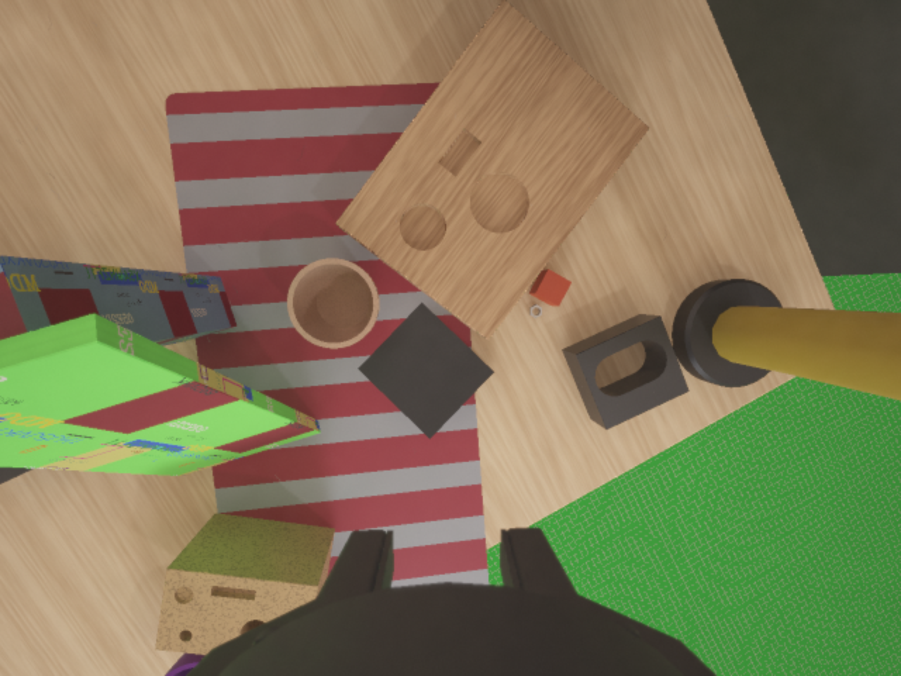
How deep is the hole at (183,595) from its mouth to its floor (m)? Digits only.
0.004
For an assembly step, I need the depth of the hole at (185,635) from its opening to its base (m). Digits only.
0.008
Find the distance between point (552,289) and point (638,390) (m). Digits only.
0.104
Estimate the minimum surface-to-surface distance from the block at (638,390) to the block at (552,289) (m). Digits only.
0.037
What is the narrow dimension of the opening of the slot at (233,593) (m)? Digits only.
0.007
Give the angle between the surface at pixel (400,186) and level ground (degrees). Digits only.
0
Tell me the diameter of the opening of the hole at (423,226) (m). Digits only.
0.033
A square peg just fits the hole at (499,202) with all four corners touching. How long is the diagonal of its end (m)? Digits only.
0.043
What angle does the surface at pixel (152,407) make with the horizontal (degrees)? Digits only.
66
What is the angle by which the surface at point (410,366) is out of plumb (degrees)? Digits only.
81
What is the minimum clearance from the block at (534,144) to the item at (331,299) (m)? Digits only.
0.014
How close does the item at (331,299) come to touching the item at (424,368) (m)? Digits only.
0.021
